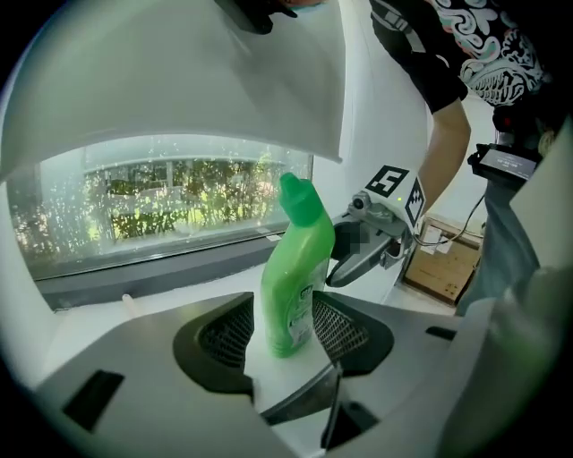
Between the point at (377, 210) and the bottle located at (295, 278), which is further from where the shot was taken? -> The point at (377, 210) is further.
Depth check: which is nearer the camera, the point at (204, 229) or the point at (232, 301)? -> The point at (232, 301) is the nearer one.
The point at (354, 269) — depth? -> Approximately 13.9 centimetres.
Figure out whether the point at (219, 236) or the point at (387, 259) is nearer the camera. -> the point at (387, 259)
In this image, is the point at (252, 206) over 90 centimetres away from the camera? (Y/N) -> N
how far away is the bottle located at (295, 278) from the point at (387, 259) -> About 15.0 centimetres.
